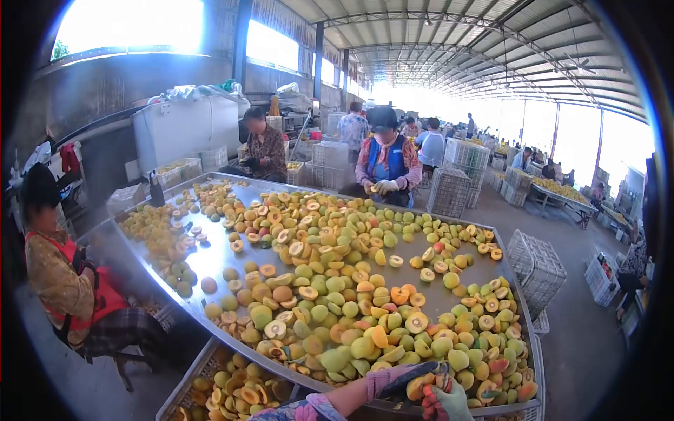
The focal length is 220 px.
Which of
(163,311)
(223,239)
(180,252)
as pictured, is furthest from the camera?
(223,239)

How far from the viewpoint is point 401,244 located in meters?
1.03

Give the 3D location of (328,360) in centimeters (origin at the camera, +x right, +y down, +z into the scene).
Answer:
(-0.7, 35.4, 41.2)

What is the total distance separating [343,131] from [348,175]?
82.5cm

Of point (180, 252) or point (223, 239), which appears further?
point (223, 239)

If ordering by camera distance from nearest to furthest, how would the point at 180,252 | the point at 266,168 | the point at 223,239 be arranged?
the point at 180,252 < the point at 223,239 < the point at 266,168

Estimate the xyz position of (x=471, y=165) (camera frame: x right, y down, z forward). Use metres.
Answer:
(1.745, -0.539, 2.237)

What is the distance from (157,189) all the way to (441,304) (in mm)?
1767

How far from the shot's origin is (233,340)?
0.46 m

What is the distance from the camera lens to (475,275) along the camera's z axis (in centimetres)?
76.3

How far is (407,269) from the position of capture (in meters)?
0.83

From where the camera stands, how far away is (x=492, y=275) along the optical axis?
2.389 feet

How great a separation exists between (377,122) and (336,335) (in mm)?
1259

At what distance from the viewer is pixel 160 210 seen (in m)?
1.10

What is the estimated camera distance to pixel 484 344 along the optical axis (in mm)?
413

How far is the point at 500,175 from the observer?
330.5 centimetres

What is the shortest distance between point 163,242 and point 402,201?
1.45 metres

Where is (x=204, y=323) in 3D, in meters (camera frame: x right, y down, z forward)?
(-0.371, 0.335, 0.481)

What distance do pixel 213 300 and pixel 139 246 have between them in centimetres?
60.8

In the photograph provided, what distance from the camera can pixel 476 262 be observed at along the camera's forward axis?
33.46 inches

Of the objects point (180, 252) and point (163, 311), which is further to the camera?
point (180, 252)

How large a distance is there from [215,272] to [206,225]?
1.382ft
